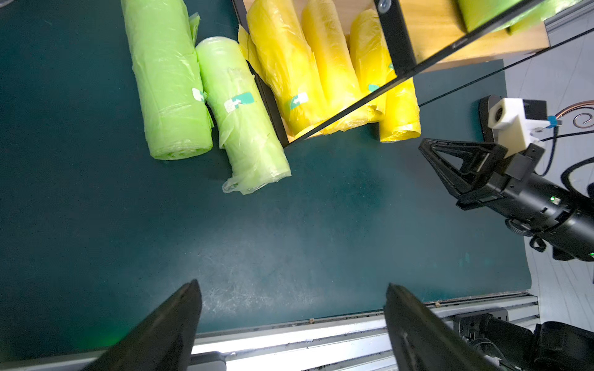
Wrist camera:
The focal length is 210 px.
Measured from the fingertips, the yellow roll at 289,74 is 186 mm away.
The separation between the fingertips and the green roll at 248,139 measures 136 mm.
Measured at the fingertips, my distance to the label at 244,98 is 163 mm.
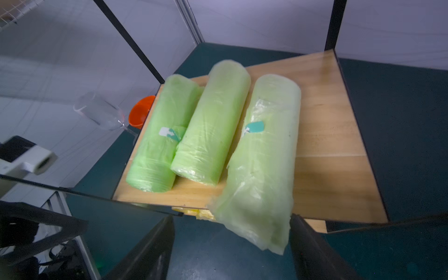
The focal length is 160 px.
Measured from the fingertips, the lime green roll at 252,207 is 27 mm away.
